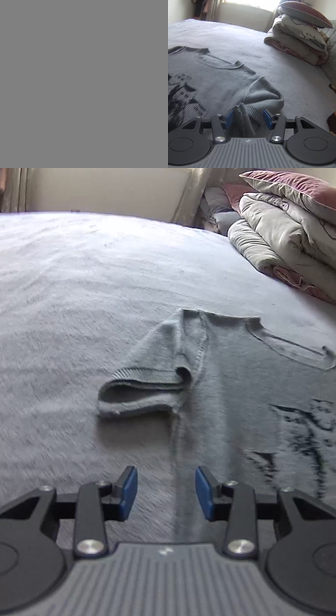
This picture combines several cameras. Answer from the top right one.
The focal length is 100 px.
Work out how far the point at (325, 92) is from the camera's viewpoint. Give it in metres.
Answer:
0.361
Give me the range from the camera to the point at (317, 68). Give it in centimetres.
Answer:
61.1
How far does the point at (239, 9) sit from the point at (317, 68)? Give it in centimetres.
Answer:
216.3
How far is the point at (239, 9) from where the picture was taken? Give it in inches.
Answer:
69.3
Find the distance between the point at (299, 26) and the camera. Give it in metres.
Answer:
0.499
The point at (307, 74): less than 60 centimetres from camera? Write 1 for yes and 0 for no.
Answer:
1
